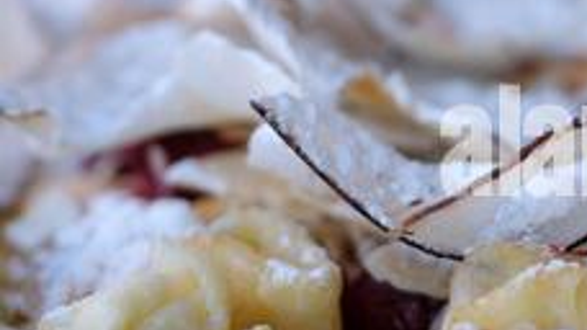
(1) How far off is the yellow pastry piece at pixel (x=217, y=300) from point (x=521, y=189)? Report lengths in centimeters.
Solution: Roughly 3.1 centimeters
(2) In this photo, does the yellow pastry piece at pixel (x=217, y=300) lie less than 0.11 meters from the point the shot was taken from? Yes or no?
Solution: No
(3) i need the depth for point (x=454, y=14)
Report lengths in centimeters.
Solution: Roughly 31.3 centimeters
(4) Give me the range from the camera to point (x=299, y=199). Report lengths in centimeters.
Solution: Roughly 26.8 centimeters
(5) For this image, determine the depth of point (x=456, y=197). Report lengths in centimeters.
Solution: Roughly 25.4 centimeters
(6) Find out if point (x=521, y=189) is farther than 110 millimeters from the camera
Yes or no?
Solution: Yes
